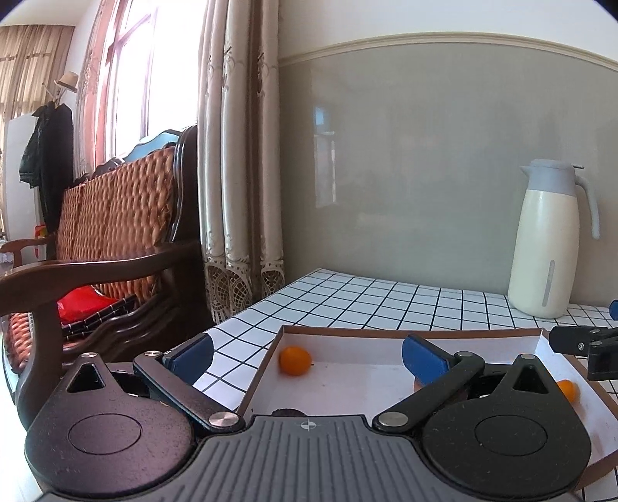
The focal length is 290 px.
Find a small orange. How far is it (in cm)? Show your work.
Position in the image: (295, 360)
Endpoints: (295, 345), (295, 377)
Size in pixels = 377 - 345 = 32 px
Real size ≈ 3.4 cm
Distance from the camera = focal length * real size / size in pixels = 290 * 3.4 / 32 = 30.8 cm
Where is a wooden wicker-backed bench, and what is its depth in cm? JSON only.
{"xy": [115, 239], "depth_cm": 85.7}
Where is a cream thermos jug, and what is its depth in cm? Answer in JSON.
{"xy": [546, 247], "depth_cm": 35.3}
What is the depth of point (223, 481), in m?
0.040
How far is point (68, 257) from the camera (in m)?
1.203
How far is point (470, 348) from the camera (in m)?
0.286
